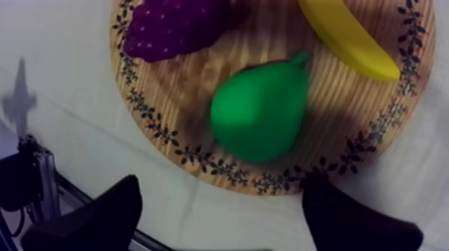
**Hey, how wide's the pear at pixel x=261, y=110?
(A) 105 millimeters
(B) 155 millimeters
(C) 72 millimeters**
(C) 72 millimeters

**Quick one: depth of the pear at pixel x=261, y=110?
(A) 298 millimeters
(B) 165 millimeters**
(B) 165 millimeters

